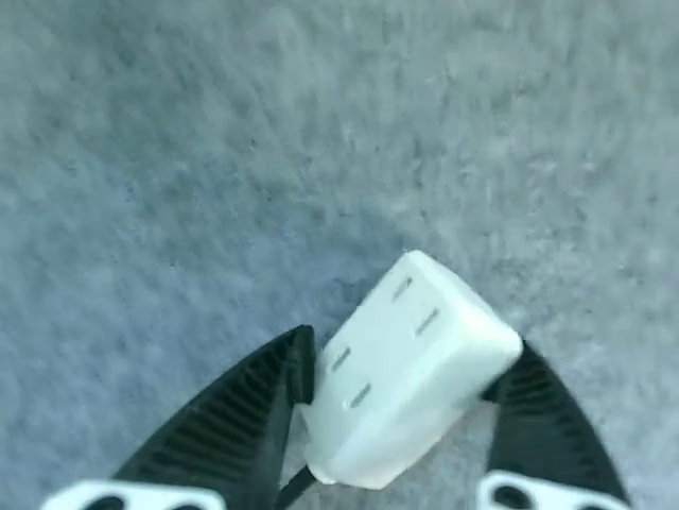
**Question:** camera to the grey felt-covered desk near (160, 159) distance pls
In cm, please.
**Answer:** About 13.3 cm

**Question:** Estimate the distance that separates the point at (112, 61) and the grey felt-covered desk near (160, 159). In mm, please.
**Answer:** About 31 mm

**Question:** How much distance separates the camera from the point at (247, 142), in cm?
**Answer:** About 13.0 cm

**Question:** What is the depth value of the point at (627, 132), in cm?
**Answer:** About 11.9 cm

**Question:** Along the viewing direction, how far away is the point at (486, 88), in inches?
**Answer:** About 4.8 in

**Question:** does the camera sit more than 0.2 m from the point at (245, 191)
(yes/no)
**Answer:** No

